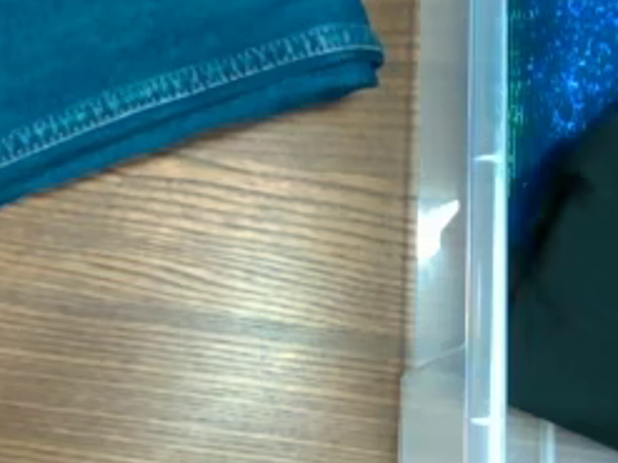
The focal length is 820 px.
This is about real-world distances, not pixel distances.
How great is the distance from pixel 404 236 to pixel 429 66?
84 millimetres

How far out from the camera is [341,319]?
1.235ft

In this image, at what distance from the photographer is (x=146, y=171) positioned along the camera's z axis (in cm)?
37.3

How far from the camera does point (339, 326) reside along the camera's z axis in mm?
376

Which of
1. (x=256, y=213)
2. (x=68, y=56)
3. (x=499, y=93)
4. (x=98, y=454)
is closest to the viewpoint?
(x=499, y=93)

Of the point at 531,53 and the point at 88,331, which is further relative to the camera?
the point at 531,53

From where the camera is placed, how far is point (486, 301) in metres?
0.25

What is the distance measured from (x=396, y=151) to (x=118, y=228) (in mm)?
138

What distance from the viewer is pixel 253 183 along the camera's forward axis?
38.1cm

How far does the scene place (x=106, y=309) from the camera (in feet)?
1.17

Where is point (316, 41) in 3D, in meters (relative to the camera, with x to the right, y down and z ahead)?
(0.003, -0.080, 0.345)

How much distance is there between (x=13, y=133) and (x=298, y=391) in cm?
16.5

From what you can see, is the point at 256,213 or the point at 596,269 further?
the point at 256,213

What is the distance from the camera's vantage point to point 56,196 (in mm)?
362

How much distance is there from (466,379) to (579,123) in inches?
7.41

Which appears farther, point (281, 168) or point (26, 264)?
point (281, 168)

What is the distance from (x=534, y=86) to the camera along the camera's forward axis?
0.39m

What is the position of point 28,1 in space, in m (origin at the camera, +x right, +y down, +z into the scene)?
(-0.114, -0.093, 0.322)

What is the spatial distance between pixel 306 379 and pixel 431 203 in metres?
0.10

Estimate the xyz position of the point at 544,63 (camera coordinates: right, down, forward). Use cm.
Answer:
(11.1, -8.0, 39.3)

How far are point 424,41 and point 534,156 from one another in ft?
0.26

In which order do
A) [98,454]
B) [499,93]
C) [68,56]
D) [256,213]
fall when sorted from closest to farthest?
1. [499,93]
2. [68,56]
3. [98,454]
4. [256,213]

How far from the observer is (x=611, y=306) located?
353 millimetres
